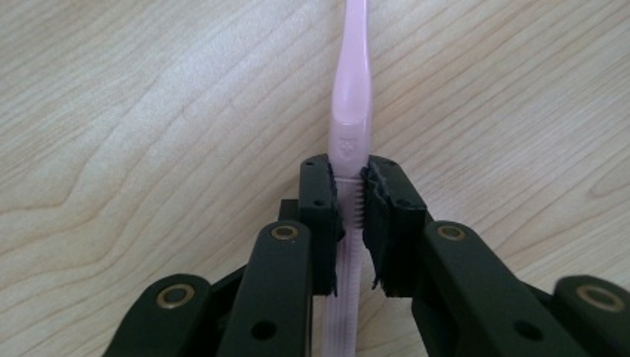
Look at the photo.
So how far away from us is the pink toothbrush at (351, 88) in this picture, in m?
approximately 0.090 m
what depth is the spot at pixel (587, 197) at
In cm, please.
approximately 12.9 cm
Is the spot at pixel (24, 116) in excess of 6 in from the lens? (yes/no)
no
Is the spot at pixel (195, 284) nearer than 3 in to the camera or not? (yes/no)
yes
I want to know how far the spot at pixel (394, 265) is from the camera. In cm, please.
approximately 8.1 cm
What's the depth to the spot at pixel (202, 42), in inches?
approximately 4.3 in
